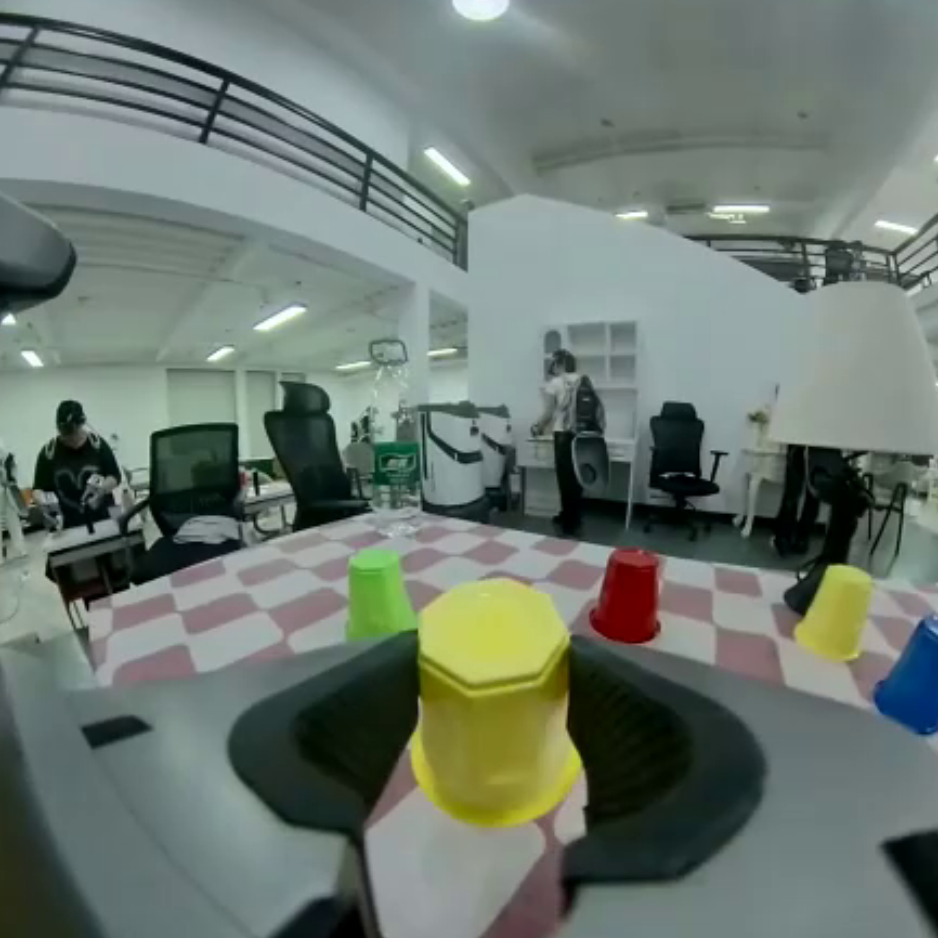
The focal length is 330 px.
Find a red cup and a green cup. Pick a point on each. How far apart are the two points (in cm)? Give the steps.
Red cup: pixel (631, 594), depth ≈ 28.5 cm
Green cup: pixel (373, 590), depth ≈ 27.4 cm
Gap in the image plane ≈ 23.6 cm
Depth gap = 28.5 - 27.4 = 1.1 cm
Straight-line distance = sqrt(gap in the image plane^2 + depth gap^2) = sqrt(23.6^2 + 1.1^2) = 23.6 cm
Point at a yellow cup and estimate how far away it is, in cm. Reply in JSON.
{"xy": [492, 692], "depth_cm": 7.2}
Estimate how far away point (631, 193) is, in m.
5.257
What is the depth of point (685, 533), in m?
2.638
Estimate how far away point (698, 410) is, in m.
2.769
